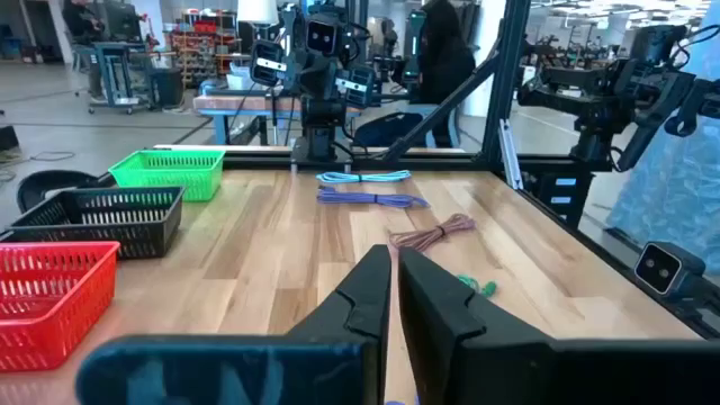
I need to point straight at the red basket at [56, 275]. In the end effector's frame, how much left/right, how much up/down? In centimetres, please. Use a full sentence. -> In the gripper frame, pointing the fingers straight at the red basket at [56, 275] calls for a shift of 30.4 centimetres to the left and 12.5 centimetres down.
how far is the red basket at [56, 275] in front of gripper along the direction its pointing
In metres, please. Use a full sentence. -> Moving straight along its axis, the tool tip reaches the level of the red basket at [56, 275] after 0.204 metres.
